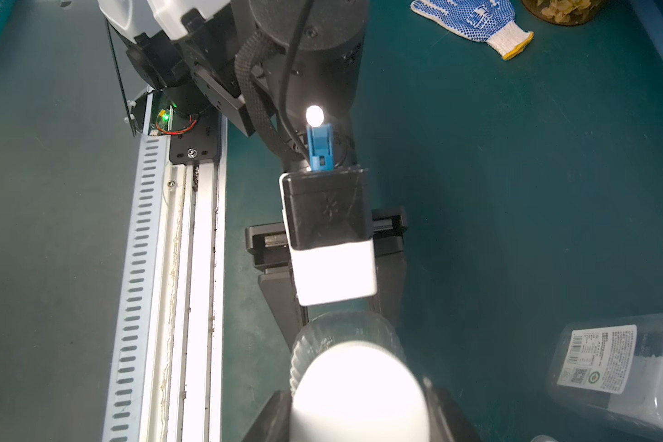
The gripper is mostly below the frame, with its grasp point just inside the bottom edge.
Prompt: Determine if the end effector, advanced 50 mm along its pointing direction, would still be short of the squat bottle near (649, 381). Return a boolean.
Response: true

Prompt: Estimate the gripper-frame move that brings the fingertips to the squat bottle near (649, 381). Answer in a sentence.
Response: Go 227 mm to the right, 113 mm down and 105 mm forward.

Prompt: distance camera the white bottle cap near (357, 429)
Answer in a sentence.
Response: Measured from the camera, the white bottle cap near (357, 429) is 83 mm away.

